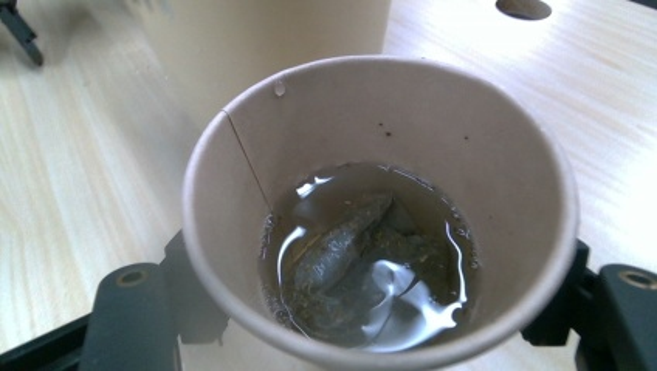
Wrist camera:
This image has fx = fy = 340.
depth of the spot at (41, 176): 21 cm.
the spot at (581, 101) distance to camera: 24 cm.
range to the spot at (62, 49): 30 cm.
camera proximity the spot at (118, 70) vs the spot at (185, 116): The spot at (185, 116).
